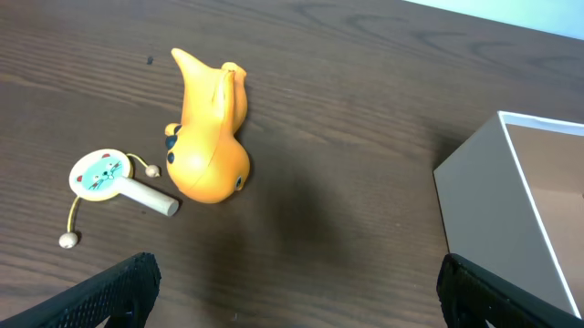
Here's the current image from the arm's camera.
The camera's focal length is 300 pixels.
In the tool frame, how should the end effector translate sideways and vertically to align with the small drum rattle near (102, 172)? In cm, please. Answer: left by 17.1cm, down by 5.0cm
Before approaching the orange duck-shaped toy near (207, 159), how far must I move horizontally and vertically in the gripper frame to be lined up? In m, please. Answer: left by 0.065m, down by 0.024m
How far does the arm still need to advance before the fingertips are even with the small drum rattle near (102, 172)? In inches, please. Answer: 6.4in
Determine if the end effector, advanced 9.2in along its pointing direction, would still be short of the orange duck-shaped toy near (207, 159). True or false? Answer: false
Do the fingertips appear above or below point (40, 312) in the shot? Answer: above
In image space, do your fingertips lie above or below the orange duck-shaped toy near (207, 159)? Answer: below
